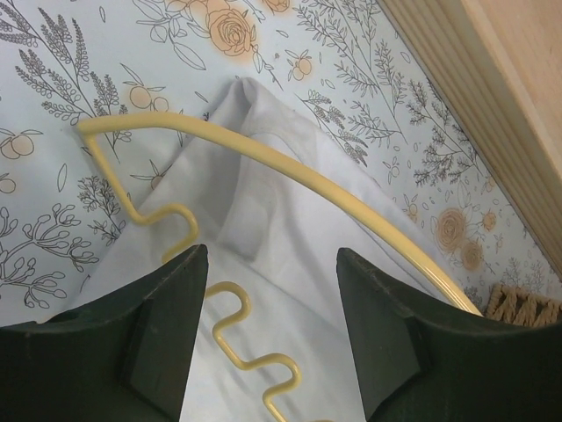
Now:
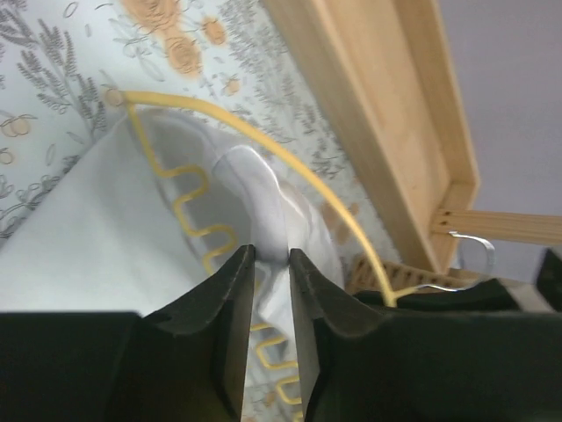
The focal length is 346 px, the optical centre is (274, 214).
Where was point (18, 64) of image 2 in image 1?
[16, 67]
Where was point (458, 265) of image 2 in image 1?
out of view
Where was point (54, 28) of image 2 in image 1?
[59, 17]
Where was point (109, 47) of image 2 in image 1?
[131, 33]
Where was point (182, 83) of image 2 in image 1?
[231, 69]
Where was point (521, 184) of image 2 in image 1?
out of view
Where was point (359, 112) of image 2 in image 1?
[496, 81]
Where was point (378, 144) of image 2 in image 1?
[530, 127]
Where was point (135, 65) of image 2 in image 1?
[167, 52]
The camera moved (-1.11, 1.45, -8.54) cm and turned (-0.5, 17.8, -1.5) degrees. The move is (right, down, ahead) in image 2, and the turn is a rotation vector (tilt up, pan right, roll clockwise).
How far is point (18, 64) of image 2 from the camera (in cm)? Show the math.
Match in image 1: (16, 67)
Lens distortion: small
Corrected for the turn = (16, 67) rotated by (0.5, -17.8, 1.5) degrees = (-207, -4)
Disparity in x = -207 − 18 = -225 px
Pixels from centre = -207 − 274 = -481 px
Depth = (focal length × move right − pixels from centre × move ahead) / disparity = (346 × (-1.11) − (-481) × (-8.54)) / (-225) = (-384.06 − 4107.74) / (-225) = -4491.8 / (-225) = 20.0 cm
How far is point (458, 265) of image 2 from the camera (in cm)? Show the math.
Match in image 1: out of view, so can't triangulate
Estimated depth ≈ 83.7 cm
